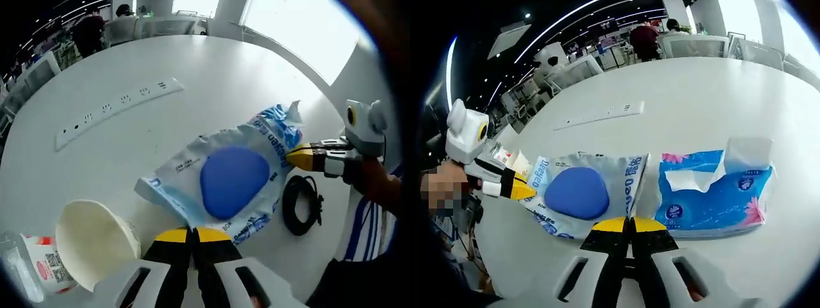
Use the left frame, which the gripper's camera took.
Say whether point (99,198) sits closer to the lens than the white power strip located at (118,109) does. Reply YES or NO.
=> YES
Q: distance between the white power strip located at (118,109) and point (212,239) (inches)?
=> 11.3 inches
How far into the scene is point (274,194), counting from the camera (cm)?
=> 16.0 centimeters
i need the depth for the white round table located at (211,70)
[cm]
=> 32.8 centimeters
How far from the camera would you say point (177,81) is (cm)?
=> 28.8 centimeters
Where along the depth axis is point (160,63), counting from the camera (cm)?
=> 32.4 centimeters
